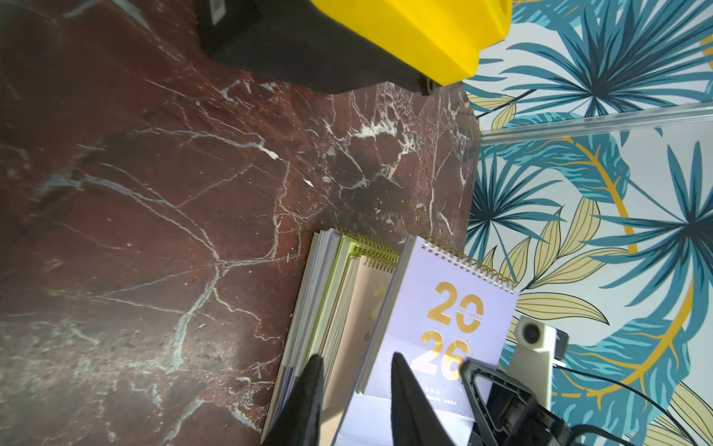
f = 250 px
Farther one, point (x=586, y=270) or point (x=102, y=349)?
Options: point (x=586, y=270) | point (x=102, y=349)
point (x=586, y=270)

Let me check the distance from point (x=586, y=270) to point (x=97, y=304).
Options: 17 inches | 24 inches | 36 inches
36 inches

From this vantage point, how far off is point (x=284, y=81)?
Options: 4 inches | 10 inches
10 inches

